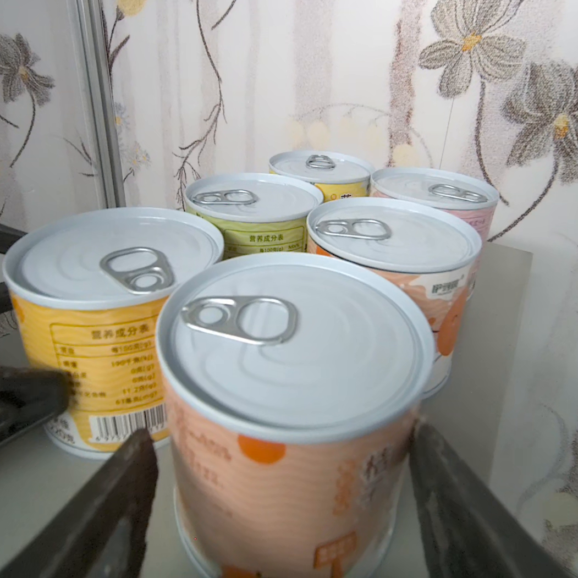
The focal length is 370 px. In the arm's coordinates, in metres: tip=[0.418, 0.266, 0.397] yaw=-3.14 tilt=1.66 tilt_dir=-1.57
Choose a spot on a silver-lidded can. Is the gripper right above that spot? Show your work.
Silver-lidded can: pixel (295, 342)
Where the gripper would land: (277, 449)
Offset right in the picture: about 0.003 m
Offset up in the picture: about 0.011 m
Picture right, in the arm's axes = (cos(yaw), sin(yaw)) = (cos(-3.14), sin(-3.14)) = (-1.000, -0.002)
Picture up, in the arm's axes = (-sin(yaw), cos(yaw)) = (0.002, -1.000)
Move = offset right * picture right + offset up * picture up = 0.003 * (-1.000, -0.002) + 0.011 * (0.002, -1.000) = (-0.003, -0.011) m
New position = tip + move = (0.418, 0.266) + (-0.003, -0.011) = (0.415, 0.255) m
Length of the move = sqrt((-0.003)^2 + (-0.011)^2) = 0.011 m
Lined up (within 0.02 m)? 0.011 < 0.02, so yes
